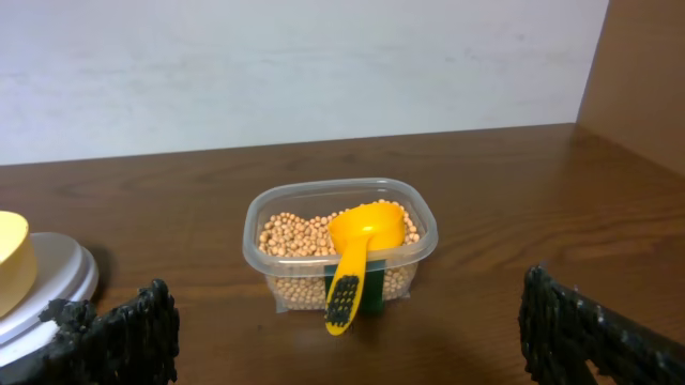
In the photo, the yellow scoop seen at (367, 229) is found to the right of the gripper.
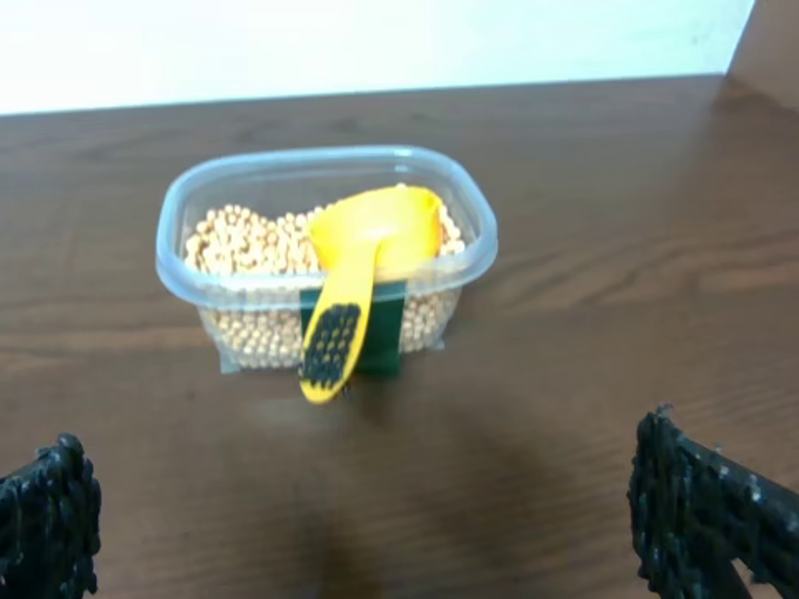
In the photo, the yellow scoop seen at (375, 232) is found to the right of the gripper.
